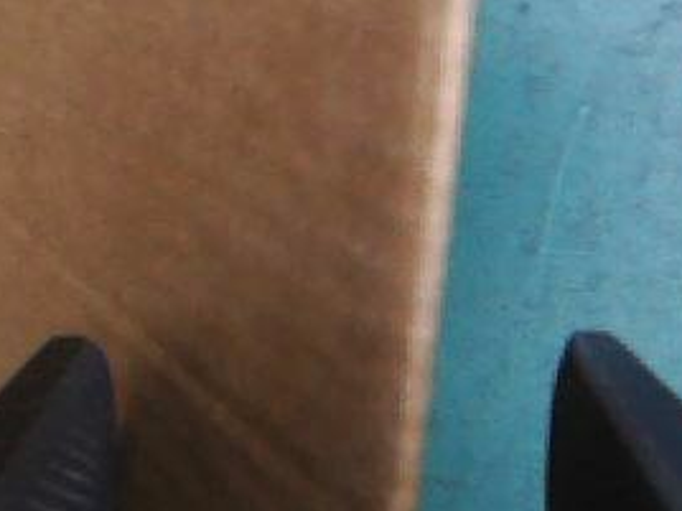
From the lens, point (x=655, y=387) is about 109 millimeters away.
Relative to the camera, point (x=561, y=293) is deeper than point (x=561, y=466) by 83 millimeters.
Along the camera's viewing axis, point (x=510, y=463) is 210 millimeters out.
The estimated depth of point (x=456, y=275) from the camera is 201 millimeters.
